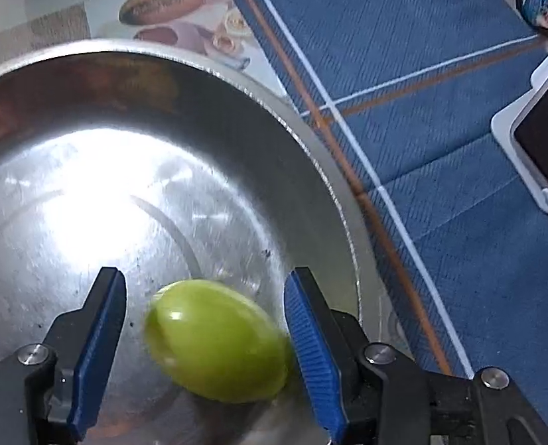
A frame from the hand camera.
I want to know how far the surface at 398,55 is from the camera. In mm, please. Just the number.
211
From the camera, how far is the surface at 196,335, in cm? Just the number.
11.9
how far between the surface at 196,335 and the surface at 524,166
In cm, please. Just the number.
18.5
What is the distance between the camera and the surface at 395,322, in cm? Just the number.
16.4
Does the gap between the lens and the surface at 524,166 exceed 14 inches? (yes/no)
no
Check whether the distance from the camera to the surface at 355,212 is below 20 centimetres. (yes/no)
yes
